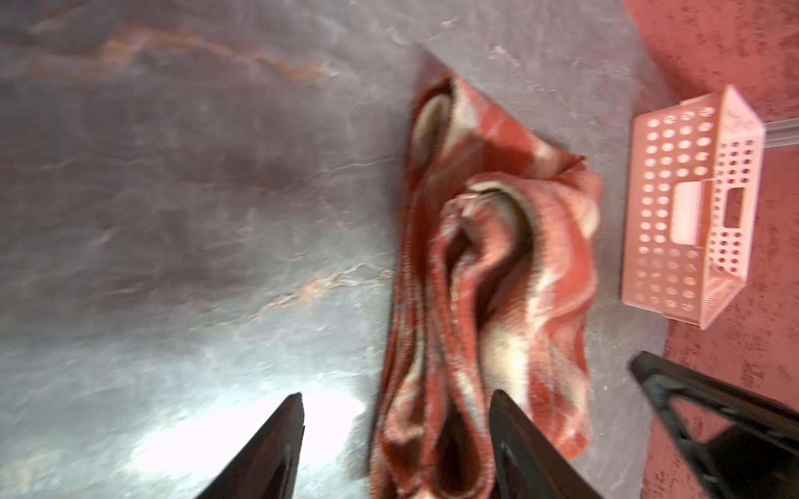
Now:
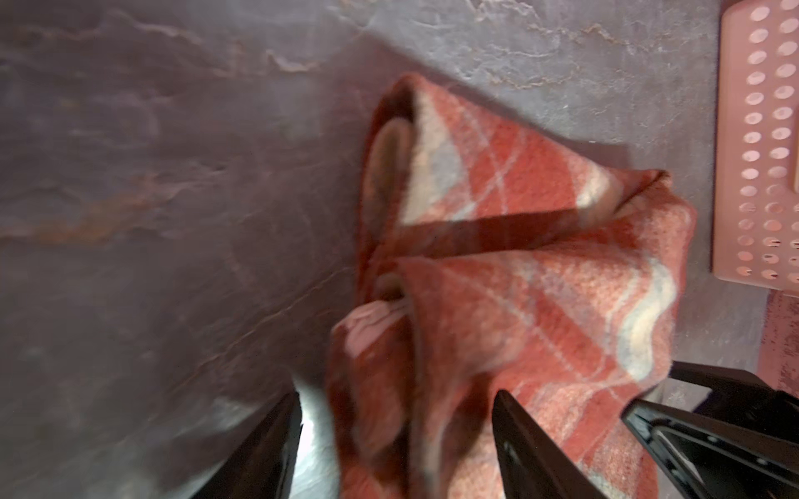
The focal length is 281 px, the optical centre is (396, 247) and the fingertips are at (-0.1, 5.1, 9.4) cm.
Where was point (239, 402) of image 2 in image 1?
[330, 205]
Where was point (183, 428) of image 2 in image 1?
[299, 201]
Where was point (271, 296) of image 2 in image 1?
[360, 153]
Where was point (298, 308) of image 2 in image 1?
[371, 167]
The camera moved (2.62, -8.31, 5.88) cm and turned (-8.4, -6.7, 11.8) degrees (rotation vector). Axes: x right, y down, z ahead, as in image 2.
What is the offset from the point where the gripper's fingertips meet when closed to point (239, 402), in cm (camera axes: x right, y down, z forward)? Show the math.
Same point in image 1: (330, 205)
Lens distortion: small
Without the rotation = (330, 205) rotated by (8.4, 6.7, -11.8) degrees = (351, 175)
Shift in y = 175 - 402 = -227 px
Pixels from centre = 175 - 247 = -72 px
Depth = (focal length · move down - pixels from centre · move ahead) / shift = (281 · (-8.31) - (-72) · 5.88) / (-227) = (-2335.11 - (-423.36)) / (-227) = -1911.75 / (-227) = 8.4 cm
Right of the camera ≈ -4.7 cm
Down from the camera ≈ 4.4 cm
From the fingertips = (right, down, depth) - fingertips = (-4.7, 4.4, 8.4) - (-0.1, 5.1, 9.4) = (-4.6, -0.7, -1.0) cm
Between the fingers? maybe
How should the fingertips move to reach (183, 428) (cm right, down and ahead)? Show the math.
Same point in image 1: (299, 201)
Lens distortion: small
Without the rotation = (299, 201) rotated by (8.4, 6.7, -11.8) degrees = (321, 178)
Shift in y = 178 - 428 = -250 px
Pixels from centre = 178 - 247 = -69 px
Depth = (focal length · move down - pixels from centre · move ahead) / shift = (281 · (-8.31) - (-69) · 5.88) / (-250) = (-2335.11 - (-405.72)) / (-250) = -1929.39 / (-250) = 7.7 cm
Right of the camera ≈ -5.9 cm
Down from the camera ≈ 4.7 cm
From the fingertips = (right, down, depth) - fingertips = (-5.9, 4.7, 7.7) - (-0.1, 5.1, 9.4) = (-5.8, -0.4, -1.7) cm
Between the fingers? no
